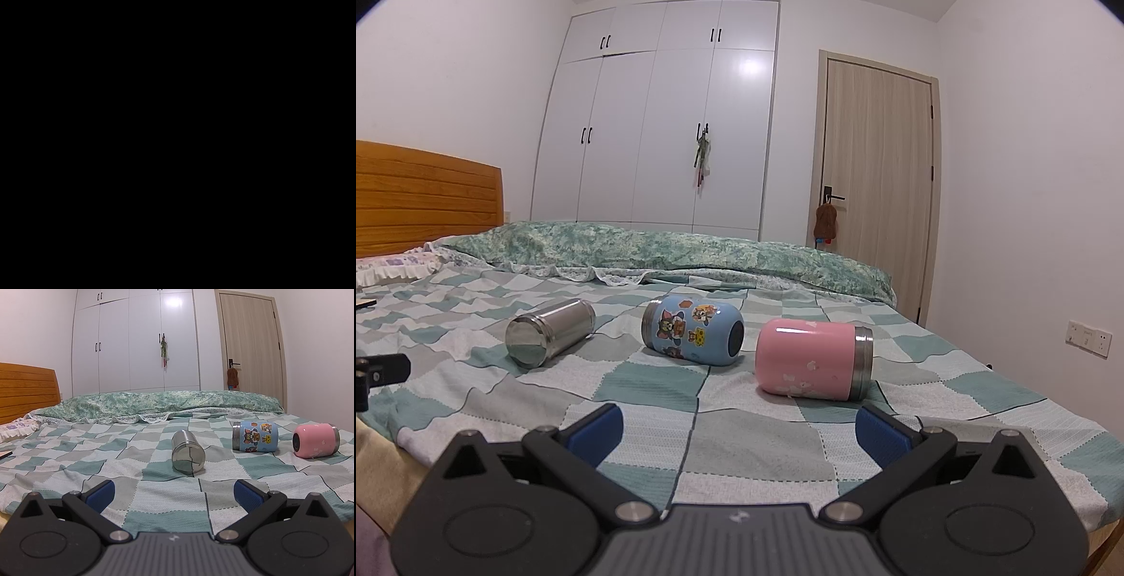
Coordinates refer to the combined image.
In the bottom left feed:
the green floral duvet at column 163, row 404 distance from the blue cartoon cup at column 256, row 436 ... 78.5 centimeters
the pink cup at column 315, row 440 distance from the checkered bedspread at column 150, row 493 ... 37.0 centimeters
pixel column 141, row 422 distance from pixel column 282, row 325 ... 246.4 centimeters
